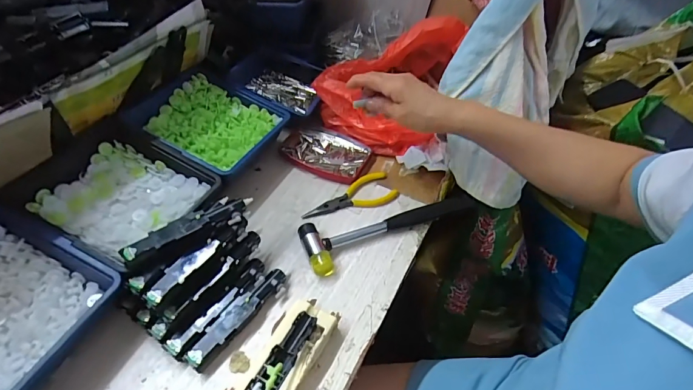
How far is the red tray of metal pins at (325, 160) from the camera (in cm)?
55.1
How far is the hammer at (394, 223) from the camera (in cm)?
47.3
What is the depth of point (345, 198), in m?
0.493
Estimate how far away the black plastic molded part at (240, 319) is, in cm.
38.4
